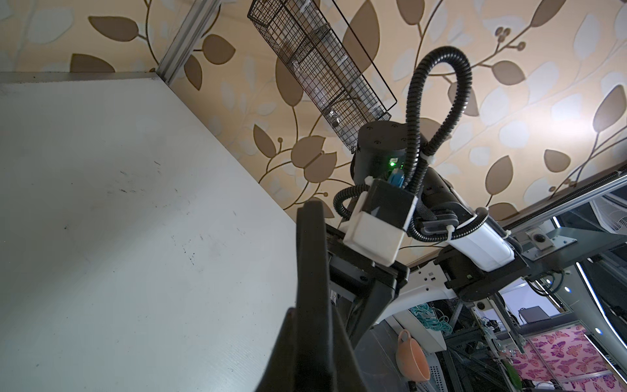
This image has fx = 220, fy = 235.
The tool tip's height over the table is 33.8cm.
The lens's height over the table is 40.6cm.
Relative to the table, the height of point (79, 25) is 8.5cm.
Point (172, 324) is 0.0cm above the table.
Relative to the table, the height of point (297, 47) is 33.7cm.
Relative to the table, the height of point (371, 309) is 31.6cm.
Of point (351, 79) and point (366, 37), point (366, 37) is higher.
